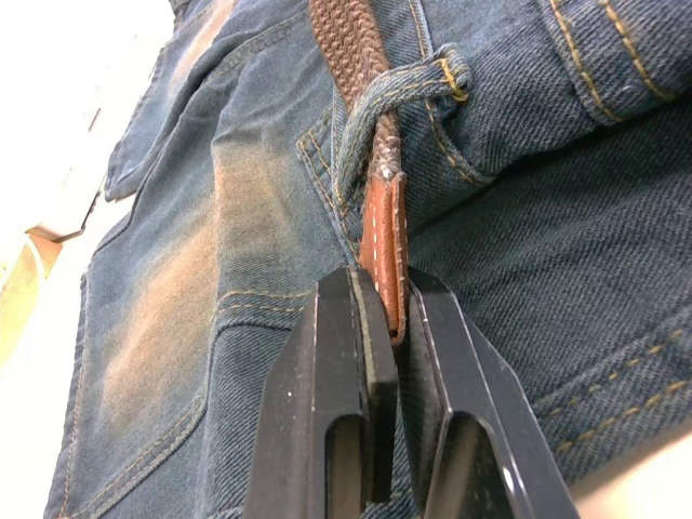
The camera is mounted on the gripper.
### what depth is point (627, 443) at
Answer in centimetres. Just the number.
7.3

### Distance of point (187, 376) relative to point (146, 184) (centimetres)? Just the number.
16.6

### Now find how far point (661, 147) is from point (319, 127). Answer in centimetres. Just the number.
11.3

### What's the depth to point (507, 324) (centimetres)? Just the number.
9.1

